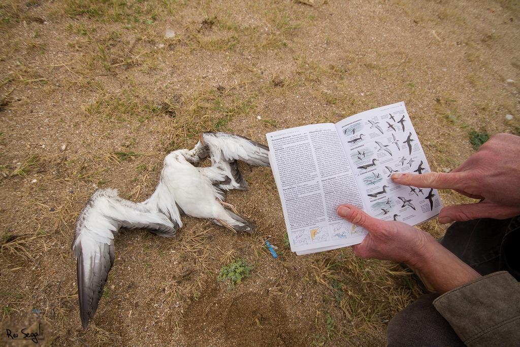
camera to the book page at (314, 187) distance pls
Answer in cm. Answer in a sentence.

Its depth is about 44.9 cm.

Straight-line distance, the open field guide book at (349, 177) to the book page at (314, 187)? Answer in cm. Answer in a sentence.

They're about 6.1 cm apart.

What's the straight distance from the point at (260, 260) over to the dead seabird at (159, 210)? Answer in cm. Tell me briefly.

About 20.6 cm apart.

